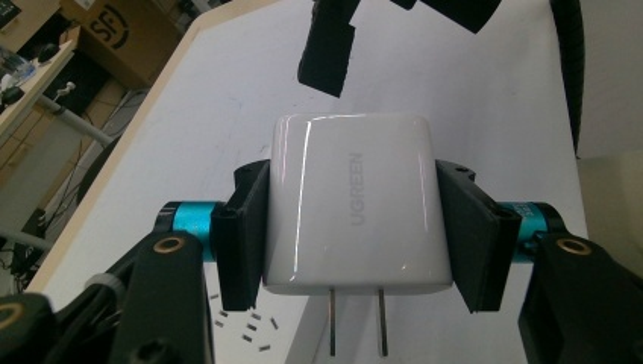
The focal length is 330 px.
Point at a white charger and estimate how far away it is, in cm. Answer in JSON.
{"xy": [358, 238], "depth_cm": 7.5}
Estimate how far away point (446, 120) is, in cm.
24.7
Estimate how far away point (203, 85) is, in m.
0.463
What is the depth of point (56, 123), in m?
1.634
